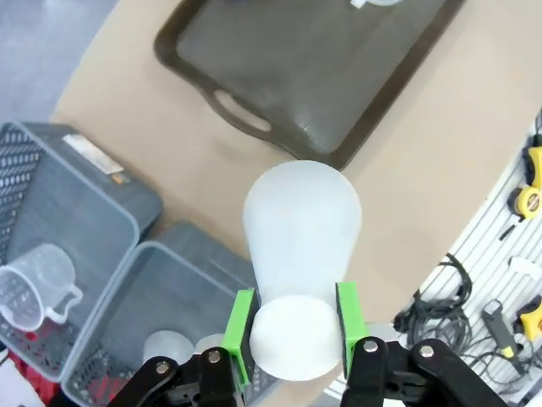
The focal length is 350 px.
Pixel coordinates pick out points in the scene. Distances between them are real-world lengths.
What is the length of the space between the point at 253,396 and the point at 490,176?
45.7 centimetres

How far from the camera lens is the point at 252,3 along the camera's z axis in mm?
396

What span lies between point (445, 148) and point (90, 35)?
1447 mm

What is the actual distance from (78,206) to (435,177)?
0.51 metres

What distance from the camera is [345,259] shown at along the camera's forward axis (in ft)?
0.60

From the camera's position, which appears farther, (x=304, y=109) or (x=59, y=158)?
(x=304, y=109)

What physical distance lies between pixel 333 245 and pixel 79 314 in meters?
0.49

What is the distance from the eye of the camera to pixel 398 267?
0.48 metres

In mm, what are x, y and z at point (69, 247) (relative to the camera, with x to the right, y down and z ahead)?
(-307, 65, 468)

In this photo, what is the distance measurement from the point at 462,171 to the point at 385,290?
0.21m

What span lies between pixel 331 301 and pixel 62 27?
1.67 metres

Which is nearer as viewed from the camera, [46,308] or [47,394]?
[46,308]

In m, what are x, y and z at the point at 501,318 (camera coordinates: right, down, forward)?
(0.503, 0.246, 0.615)

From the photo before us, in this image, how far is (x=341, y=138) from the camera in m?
0.44

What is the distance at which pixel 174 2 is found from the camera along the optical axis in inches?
15.67

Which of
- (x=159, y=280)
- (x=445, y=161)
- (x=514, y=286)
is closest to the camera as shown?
(x=445, y=161)

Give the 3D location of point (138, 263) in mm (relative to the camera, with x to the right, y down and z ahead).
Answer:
(-161, 73, 400)

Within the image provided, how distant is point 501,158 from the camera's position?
447 millimetres

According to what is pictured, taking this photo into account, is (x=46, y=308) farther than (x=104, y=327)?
No

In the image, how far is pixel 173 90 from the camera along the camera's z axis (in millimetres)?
427

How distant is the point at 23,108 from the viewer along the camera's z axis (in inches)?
51.55

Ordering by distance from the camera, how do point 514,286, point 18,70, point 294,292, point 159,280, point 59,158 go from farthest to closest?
point 18,70 > point 514,286 > point 159,280 > point 59,158 > point 294,292

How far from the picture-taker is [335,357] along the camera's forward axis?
4.96 inches
